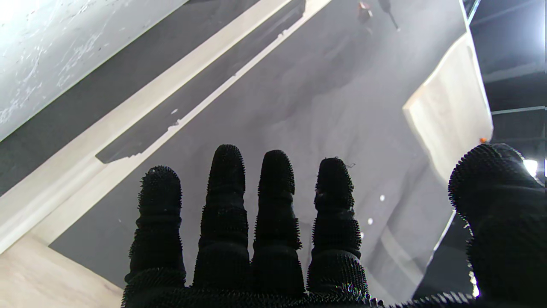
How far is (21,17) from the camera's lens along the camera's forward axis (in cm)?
20.4

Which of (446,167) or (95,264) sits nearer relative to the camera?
(95,264)

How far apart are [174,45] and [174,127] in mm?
156

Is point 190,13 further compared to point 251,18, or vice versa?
point 251,18

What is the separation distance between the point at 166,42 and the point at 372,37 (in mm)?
601

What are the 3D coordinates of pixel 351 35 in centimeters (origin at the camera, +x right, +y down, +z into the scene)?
(23.4, -35.0, 67.0)

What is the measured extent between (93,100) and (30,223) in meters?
0.21

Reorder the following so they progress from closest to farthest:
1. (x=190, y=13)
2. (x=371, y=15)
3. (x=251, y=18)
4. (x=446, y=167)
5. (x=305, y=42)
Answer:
(x=190, y=13), (x=251, y=18), (x=305, y=42), (x=371, y=15), (x=446, y=167)

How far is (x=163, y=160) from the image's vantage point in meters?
0.46

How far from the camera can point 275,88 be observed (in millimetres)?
568

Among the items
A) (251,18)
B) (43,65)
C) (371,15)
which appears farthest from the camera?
(371,15)

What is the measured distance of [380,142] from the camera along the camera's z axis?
0.76 m

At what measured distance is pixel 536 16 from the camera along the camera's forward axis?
2.46m

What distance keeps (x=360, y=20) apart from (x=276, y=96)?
1.223 ft

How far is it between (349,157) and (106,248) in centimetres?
62.2

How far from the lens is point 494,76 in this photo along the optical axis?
2834 mm

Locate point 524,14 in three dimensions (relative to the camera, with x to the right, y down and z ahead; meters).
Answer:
(2.854, -1.589, 2.534)

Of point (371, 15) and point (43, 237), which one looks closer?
point (43, 237)

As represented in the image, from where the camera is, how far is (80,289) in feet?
1.30

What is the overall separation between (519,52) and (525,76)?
28.2cm

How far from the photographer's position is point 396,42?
76.5 cm

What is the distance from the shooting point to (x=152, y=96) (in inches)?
17.24

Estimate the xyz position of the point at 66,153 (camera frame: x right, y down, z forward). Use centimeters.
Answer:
(-33.2, -0.6, 37.8)
